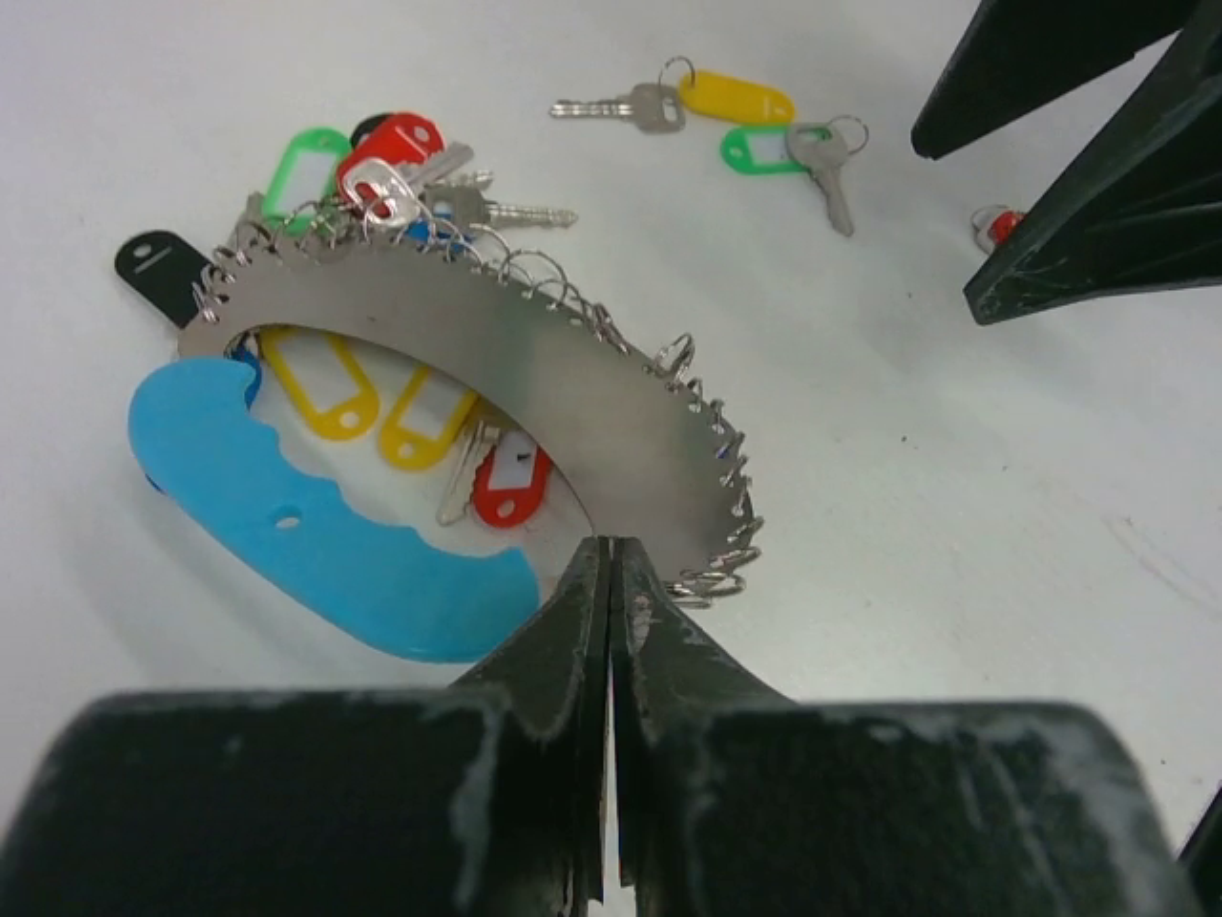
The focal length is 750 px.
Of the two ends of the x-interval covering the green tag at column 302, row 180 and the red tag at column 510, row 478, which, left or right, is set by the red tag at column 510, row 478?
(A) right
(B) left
(A) right
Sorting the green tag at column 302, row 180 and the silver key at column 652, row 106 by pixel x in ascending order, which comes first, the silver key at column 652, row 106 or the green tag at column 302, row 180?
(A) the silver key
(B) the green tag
(B) the green tag
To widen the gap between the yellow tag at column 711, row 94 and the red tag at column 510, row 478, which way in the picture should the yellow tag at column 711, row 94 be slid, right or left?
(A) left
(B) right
(B) right
